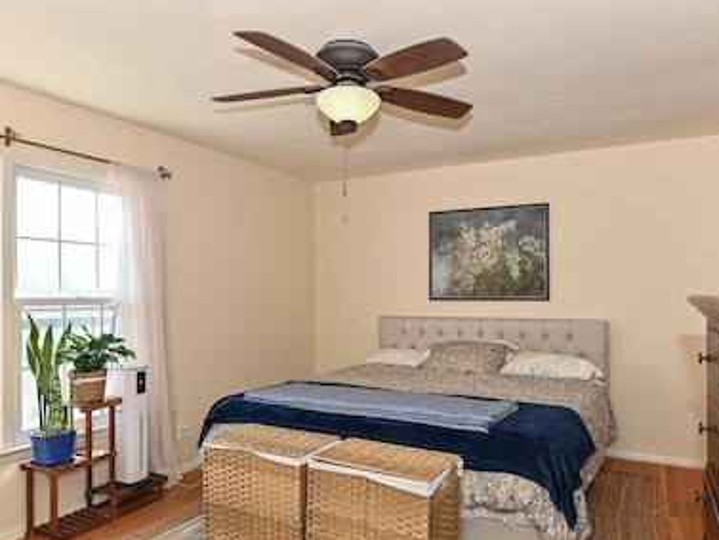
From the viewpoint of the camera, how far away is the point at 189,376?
4132 millimetres

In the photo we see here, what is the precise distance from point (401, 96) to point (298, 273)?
10.5 ft

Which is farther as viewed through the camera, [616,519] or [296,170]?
[296,170]

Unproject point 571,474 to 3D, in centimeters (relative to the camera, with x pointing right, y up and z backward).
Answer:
(100, -96, -232)

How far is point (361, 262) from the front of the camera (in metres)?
5.41

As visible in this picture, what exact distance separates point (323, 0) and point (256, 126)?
5.76 ft

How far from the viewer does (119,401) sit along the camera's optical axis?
334 centimetres

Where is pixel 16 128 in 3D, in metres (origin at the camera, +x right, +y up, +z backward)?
(-1.96, 0.80, -3.19)

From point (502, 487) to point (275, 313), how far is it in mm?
3210

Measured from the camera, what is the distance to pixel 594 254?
4.21 meters

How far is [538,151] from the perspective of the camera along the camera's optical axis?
434 cm

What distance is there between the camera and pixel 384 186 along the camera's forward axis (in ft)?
17.4

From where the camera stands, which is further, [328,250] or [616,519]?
[328,250]

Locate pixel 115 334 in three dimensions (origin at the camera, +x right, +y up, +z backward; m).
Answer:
(-1.67, -0.46, -3.70)

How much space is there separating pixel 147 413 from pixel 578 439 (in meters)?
2.76

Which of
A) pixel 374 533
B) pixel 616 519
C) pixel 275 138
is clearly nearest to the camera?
pixel 374 533

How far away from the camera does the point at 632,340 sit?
4030 millimetres

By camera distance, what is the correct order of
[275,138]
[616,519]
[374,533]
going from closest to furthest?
[374,533], [616,519], [275,138]

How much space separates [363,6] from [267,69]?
2.68 feet

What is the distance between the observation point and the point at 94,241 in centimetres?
368

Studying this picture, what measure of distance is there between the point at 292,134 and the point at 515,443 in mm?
2723

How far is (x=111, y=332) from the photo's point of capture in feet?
12.0

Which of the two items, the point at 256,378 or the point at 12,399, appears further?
the point at 256,378
